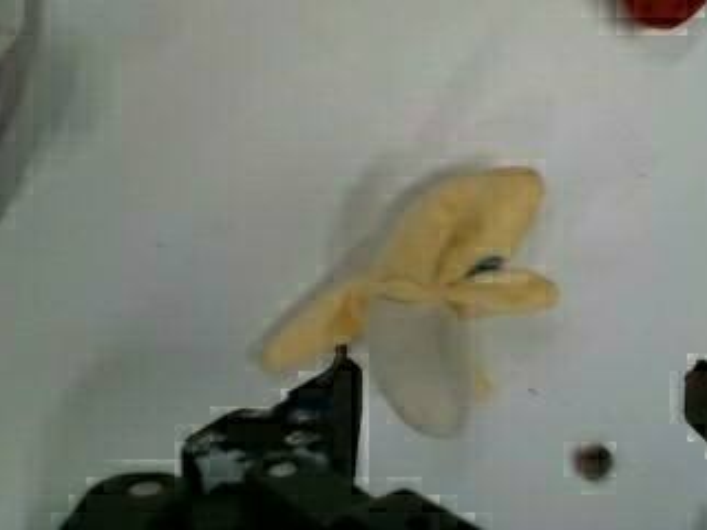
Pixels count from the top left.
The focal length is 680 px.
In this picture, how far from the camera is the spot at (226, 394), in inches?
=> 11.1 inches
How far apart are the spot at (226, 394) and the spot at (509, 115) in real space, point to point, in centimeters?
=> 16.0 centimeters
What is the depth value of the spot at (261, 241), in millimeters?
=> 285 millimeters
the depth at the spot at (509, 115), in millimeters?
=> 272 millimeters
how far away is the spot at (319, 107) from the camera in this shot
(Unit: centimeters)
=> 28.7 centimeters
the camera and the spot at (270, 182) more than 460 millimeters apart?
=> no
